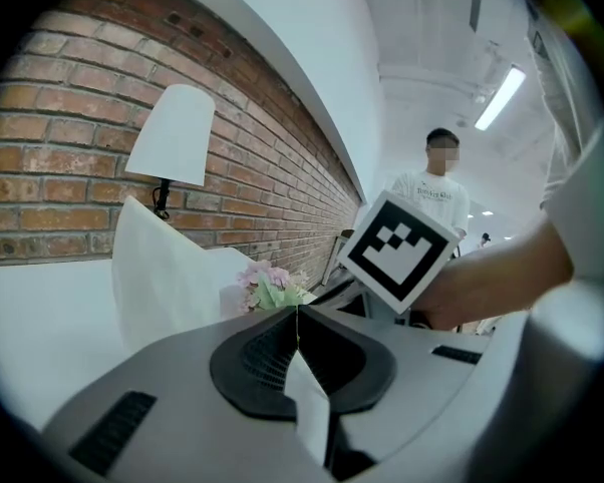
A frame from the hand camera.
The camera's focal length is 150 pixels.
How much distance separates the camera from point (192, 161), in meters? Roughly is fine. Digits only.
0.21

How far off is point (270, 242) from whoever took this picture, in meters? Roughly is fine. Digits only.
0.76

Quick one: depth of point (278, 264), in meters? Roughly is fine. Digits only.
0.91

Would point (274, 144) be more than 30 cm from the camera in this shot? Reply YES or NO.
YES

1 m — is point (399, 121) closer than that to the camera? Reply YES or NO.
NO

